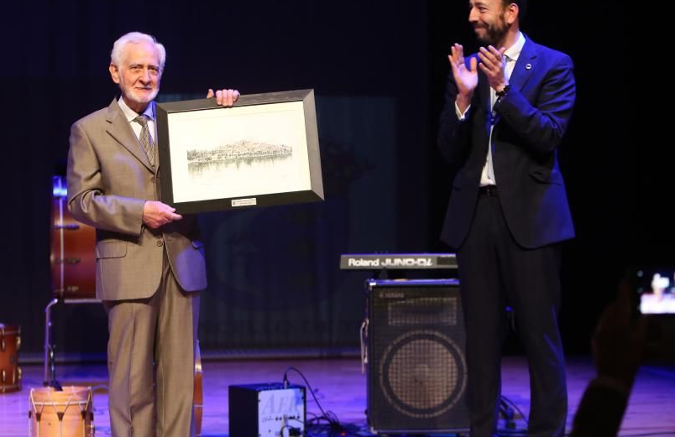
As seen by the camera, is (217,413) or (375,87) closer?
(217,413)

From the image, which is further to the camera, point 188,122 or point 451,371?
point 451,371

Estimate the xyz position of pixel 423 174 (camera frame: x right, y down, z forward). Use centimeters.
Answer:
(66, -33, 1574)

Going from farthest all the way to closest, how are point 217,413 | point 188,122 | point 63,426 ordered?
1. point 217,413
2. point 63,426
3. point 188,122

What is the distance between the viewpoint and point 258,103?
7.00m

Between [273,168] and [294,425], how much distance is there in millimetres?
2056

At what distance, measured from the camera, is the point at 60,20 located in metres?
15.2

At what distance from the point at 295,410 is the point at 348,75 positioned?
7.11m

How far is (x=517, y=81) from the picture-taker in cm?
733

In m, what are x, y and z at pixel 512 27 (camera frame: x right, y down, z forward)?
(0.62, -0.68, 7.35)

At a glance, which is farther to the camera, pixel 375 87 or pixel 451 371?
pixel 375 87

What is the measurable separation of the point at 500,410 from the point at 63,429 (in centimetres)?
211

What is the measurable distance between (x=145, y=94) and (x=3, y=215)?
8.38m

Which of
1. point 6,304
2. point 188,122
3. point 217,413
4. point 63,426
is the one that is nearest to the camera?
point 188,122

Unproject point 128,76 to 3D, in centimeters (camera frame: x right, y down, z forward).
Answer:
(-69, -47, 688)

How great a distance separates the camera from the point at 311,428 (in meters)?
9.45

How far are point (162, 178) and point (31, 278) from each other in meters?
8.61

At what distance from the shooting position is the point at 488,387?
24.3 feet

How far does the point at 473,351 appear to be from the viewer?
24.4ft

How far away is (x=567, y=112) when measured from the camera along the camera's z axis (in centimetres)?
729

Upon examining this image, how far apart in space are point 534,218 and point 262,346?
868 centimetres

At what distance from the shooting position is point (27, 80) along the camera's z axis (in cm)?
1513

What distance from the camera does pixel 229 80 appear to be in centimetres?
1543
